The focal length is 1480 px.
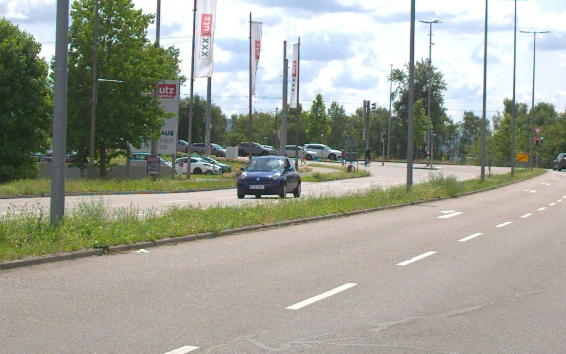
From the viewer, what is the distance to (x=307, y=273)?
18.0m

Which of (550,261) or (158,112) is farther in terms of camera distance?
(158,112)

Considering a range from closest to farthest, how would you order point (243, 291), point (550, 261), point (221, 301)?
point (221, 301)
point (243, 291)
point (550, 261)

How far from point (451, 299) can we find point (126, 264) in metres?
4.16

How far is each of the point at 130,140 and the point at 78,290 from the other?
5921 cm

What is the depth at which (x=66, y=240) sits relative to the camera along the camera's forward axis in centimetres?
1891

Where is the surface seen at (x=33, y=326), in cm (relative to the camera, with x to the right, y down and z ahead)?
(-202, 121, 1197)

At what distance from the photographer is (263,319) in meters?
13.4

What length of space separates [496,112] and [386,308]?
6183cm

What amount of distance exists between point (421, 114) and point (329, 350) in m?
37.6

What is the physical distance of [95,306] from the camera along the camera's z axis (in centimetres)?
1366

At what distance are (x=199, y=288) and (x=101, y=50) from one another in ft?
192

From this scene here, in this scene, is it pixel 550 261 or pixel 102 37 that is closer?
pixel 550 261

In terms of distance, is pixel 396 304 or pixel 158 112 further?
pixel 158 112

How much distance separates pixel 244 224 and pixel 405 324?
11.9 m

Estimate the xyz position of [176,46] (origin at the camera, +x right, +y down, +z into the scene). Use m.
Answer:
(-5.46, -6.66, 76.00)

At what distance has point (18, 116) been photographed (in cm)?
6089

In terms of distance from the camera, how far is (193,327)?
1269cm

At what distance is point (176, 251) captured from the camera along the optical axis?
20.4 metres

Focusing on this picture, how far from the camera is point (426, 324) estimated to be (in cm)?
1363

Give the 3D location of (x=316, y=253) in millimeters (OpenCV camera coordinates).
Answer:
(486, 1100, 21581)

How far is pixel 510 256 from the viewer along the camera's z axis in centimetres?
2274

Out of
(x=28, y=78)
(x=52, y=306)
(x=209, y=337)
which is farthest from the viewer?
(x=28, y=78)
